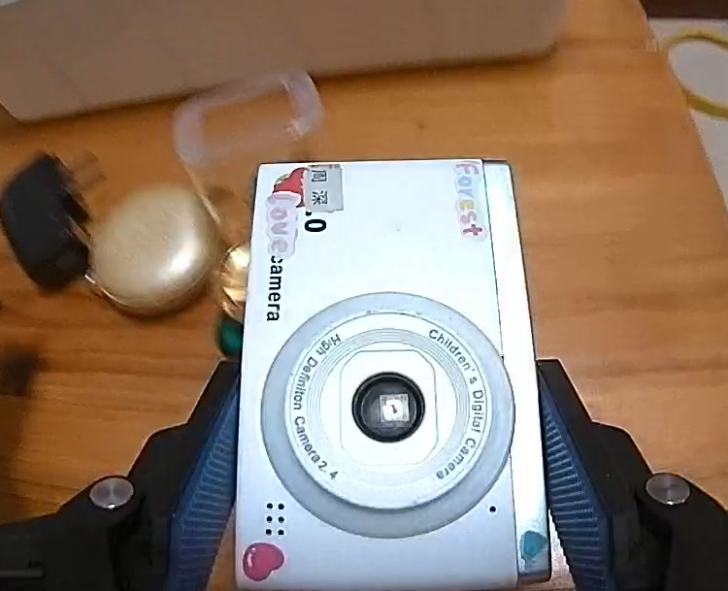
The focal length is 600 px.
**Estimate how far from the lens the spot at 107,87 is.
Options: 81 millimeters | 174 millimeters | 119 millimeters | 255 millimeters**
255 millimeters

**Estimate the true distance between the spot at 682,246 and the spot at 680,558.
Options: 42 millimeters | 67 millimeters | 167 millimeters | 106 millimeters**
167 millimeters

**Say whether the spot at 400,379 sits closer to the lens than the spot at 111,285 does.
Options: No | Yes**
Yes

